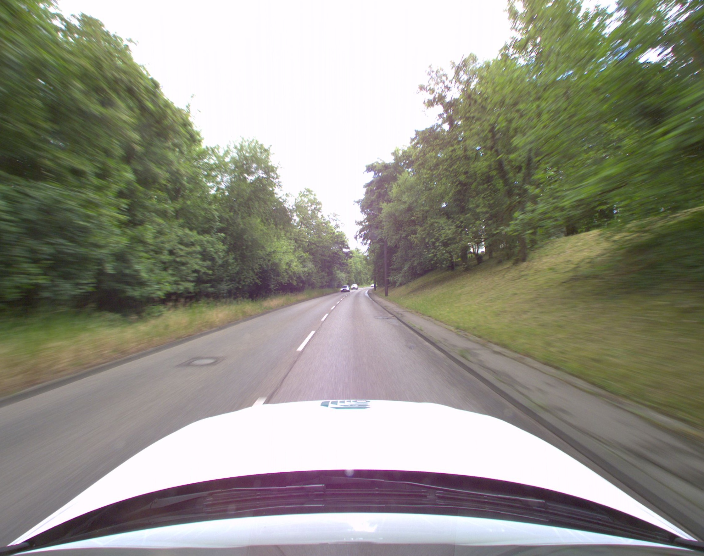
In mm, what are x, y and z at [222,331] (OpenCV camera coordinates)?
(-4330, 1779, 9969)

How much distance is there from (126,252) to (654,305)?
1271 centimetres

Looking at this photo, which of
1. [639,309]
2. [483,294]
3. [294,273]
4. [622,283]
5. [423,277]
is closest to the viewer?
[639,309]

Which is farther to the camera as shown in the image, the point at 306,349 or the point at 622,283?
the point at 622,283

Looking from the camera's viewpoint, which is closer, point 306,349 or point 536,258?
point 306,349

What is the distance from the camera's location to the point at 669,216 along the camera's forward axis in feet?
18.1

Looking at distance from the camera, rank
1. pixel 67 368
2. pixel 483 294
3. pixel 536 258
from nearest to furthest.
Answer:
1. pixel 67 368
2. pixel 483 294
3. pixel 536 258

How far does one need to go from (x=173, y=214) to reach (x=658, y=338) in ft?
44.2

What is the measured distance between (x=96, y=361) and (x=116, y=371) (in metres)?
0.60

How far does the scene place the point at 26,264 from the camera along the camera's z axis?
5335mm

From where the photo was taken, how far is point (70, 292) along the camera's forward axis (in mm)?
6669

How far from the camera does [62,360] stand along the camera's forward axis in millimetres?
5010

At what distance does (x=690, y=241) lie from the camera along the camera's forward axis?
28.8 ft

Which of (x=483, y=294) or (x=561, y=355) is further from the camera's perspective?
(x=483, y=294)

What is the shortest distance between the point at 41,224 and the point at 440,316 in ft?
38.0

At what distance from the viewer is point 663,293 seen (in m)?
6.33

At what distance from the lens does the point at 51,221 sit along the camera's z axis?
623 cm

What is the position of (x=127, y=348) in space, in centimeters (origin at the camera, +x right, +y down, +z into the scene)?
(-484, 150, 635)

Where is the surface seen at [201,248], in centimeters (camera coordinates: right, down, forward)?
(-685, -131, 1364)

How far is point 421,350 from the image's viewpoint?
707 cm

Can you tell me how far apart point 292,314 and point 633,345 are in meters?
13.7

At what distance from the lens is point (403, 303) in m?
20.3

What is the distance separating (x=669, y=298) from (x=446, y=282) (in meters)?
17.4
